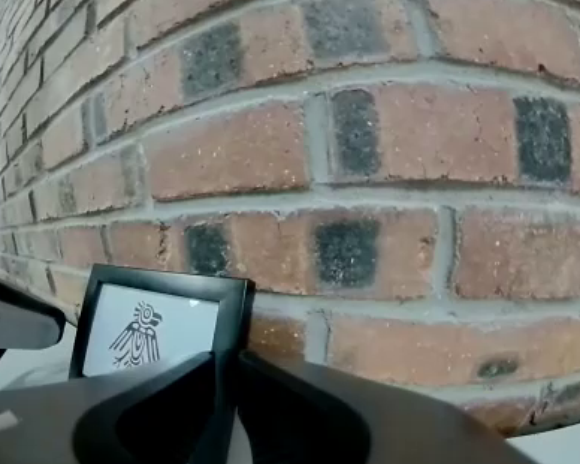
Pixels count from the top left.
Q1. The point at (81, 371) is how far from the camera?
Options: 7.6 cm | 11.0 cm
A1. 11.0 cm

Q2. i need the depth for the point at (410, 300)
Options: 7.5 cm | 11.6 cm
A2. 11.6 cm

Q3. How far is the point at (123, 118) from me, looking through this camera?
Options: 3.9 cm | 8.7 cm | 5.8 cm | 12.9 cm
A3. 12.9 cm

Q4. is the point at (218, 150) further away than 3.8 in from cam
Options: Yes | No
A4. Yes

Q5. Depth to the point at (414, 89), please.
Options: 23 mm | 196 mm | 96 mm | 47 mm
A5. 96 mm

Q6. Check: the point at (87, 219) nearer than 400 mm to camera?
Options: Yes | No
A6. Yes

